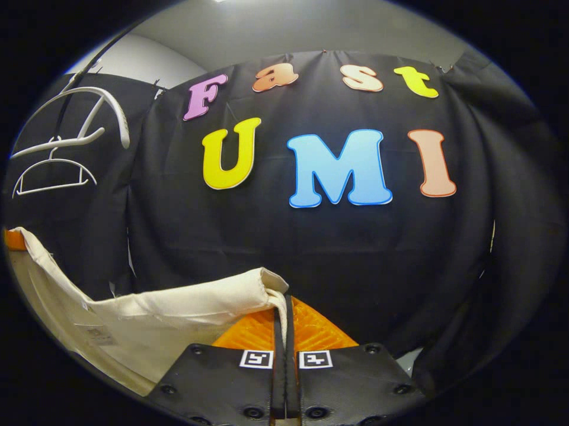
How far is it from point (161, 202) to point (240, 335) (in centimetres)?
88.9

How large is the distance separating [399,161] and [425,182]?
0.414ft

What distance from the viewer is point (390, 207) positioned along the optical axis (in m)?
0.544

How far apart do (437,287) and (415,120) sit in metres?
0.740

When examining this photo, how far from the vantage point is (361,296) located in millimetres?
563

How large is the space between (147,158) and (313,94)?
0.893 metres

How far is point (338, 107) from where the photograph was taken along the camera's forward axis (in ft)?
1.969

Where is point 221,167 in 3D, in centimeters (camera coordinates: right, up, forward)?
(-25.2, 20.9, 70.6)

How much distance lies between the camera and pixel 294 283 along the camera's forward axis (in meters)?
0.616

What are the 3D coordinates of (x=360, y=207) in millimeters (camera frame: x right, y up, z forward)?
(242, 21, 572)

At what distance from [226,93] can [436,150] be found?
97.6 cm

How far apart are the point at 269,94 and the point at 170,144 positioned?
22.26 inches

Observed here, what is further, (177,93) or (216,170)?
(177,93)

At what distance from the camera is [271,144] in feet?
2.173

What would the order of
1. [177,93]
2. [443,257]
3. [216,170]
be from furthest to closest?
[177,93] → [216,170] → [443,257]

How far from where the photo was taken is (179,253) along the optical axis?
701mm

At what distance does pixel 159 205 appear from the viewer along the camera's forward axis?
758 millimetres

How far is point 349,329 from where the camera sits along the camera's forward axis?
1.870 feet

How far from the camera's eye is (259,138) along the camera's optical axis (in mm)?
678

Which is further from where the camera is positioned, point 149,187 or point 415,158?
point 149,187

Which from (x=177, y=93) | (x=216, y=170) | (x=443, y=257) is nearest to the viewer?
(x=443, y=257)

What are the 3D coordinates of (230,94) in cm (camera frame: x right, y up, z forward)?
(-26.7, 66.4, 73.3)

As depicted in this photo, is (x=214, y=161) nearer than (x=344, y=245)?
No
